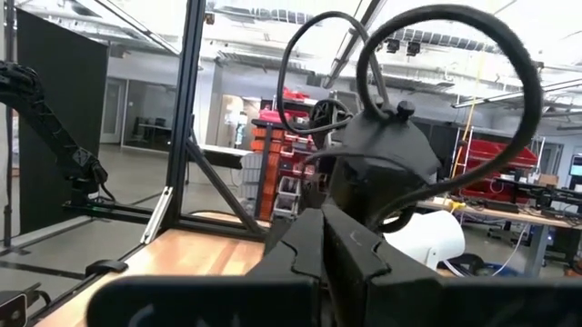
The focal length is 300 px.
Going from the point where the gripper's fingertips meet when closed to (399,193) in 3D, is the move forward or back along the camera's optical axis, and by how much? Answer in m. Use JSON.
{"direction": "forward", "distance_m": 0.086}

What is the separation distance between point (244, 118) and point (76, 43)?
2813 mm

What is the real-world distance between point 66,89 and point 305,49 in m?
3.192

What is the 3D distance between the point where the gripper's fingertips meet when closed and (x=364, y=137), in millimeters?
102

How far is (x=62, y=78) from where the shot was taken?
205.5 centimetres

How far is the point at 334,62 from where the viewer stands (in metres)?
4.487

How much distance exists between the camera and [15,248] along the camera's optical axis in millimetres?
2056

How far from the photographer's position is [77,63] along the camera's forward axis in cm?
217.7

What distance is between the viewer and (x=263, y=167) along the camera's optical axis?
2549 mm

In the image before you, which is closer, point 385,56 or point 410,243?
point 410,243

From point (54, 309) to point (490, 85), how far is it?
5445mm

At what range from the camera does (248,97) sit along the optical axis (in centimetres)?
486.6

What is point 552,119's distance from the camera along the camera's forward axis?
4.599m

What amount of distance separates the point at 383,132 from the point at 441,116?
5133 millimetres

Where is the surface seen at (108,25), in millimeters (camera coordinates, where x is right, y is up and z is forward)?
(-2807, 2120, 4448)

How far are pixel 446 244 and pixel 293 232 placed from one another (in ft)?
1.773

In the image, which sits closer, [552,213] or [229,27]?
[552,213]

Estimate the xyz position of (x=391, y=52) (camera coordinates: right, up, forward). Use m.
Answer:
(1.383, 1.584, 4.124)

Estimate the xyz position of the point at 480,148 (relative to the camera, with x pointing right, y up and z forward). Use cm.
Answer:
(233.9, 20.5, 365.1)

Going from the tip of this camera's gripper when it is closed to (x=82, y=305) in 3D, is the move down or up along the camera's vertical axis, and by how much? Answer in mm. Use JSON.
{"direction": "down", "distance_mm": 180}

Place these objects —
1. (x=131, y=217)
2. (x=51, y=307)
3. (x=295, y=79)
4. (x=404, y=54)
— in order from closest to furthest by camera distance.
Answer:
(x=51, y=307) < (x=131, y=217) < (x=404, y=54) < (x=295, y=79)

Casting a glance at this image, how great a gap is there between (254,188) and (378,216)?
2.498m

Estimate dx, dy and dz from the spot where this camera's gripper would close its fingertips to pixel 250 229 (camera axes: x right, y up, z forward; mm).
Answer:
(-118, -145, 639)

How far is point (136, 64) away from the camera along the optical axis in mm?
4647

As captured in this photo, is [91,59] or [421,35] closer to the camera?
[91,59]

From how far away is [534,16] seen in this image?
3.423 metres

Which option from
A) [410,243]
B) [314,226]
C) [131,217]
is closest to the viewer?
[314,226]
